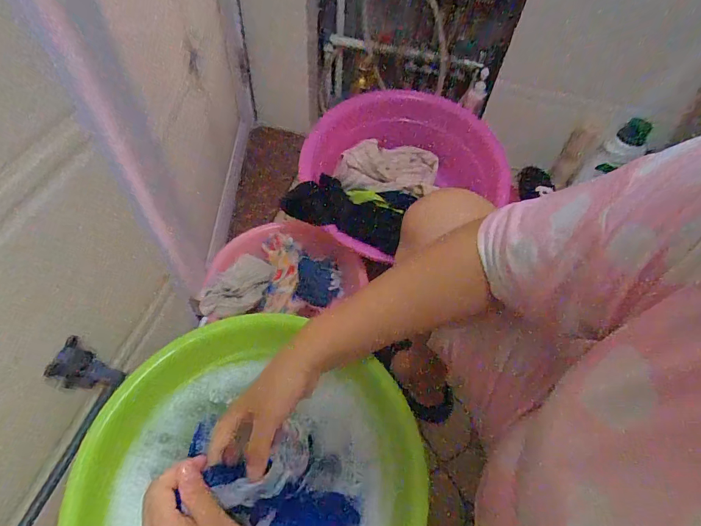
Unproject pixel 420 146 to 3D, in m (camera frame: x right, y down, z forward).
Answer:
(0.166, -0.276, 0.921)

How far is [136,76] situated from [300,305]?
1.648ft

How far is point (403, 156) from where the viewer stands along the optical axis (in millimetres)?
921

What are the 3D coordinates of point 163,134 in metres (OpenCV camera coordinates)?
(-0.323, -0.222, 0.673)

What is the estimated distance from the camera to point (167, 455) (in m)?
0.434

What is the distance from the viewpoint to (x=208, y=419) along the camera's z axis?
46.7cm

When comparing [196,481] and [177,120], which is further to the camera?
[177,120]

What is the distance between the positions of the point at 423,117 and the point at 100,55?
599 mm

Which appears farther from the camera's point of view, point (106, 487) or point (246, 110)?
point (246, 110)

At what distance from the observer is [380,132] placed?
0.896 meters

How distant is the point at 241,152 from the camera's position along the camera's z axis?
0.771 metres

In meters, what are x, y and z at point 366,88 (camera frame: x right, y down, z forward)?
(0.032, -0.350, 0.784)

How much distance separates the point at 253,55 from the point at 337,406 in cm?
51.1

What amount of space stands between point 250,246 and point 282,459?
0.537m

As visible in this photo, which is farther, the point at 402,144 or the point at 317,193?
the point at 402,144

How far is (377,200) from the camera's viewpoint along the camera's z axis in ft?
2.806

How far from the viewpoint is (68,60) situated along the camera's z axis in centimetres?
50.9

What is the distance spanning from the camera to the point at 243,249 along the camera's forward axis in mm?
845

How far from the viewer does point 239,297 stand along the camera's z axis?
0.774 m

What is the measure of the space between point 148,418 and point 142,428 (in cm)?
1.1

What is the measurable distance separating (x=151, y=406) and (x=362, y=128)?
0.682 meters

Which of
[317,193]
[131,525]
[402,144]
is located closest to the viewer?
[131,525]

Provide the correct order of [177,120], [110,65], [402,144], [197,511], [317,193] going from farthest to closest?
1. [402,144]
2. [317,193]
3. [177,120]
4. [110,65]
5. [197,511]
